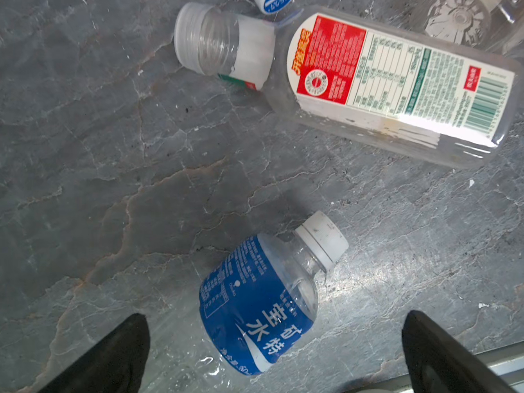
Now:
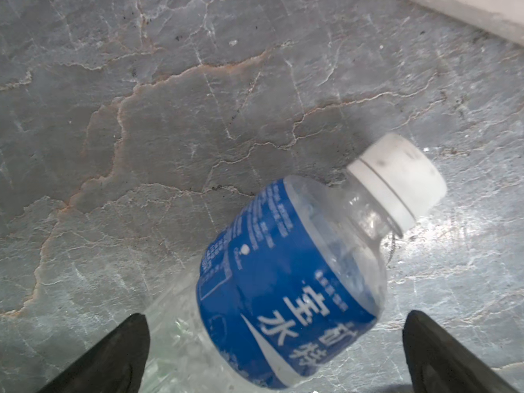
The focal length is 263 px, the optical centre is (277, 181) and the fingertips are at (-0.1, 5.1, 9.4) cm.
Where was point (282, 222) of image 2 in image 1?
[260, 266]
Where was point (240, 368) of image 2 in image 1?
[232, 359]
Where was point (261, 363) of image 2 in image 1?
[246, 354]
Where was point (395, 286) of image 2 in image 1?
[332, 300]
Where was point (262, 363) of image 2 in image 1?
[247, 353]
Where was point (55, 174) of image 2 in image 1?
[75, 258]
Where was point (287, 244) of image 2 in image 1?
[263, 278]
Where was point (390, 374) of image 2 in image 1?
[343, 373]
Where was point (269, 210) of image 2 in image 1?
[251, 258]
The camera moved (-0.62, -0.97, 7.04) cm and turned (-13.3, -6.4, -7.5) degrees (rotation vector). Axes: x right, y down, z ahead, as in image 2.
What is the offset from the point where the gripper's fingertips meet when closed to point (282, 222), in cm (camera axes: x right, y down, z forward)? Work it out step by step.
In image 1: (260, 266)
Lens distortion: small, but non-square pixels can throw off triangulation
Depth ≈ 9.1 cm
Right of the camera = (x - centre x) * depth / focal length = (282 - 277) * 9.1 / 263 = 0.2 cm
Down from the camera = (y - centre y) * depth / focal length = (222 - 181) * 9.1 / 263 = 1.4 cm
From the fingertips = (right, down, depth) - fingertips = (0.2, 1.4, 9.1) - (-0.1, 5.1, 9.4) = (0.3, -3.7, -0.3) cm
Between the fingers? no
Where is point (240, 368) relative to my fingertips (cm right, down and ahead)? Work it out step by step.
In image 1: (232, 359)
Lens distortion: small
Without the rotation = (232, 359) rotated by (13.3, 6.4, 7.5) degrees = (249, 275)
Parallax in y = 275 - 368 = -93 px
Pixels from centre = 275 - 181 = 94 px
Depth = (focal length * move down - pixels from centre * move ahead) / parallax = (263 * (-0.97) - 94 * 7.04) / (-93) = (-255.11 - 661.76) / (-93) = -916.87 / (-93) = 9.9 cm
Right of the camera ≈ -1.4 cm
Down from the camera ≈ 6.6 cm
From the fingertips = (right, down, depth) - fingertips = (-1.4, 6.6, 9.9) - (-0.1, 5.1, 9.4) = (-1.3, 1.5, 0.5) cm
Between the fingers? maybe
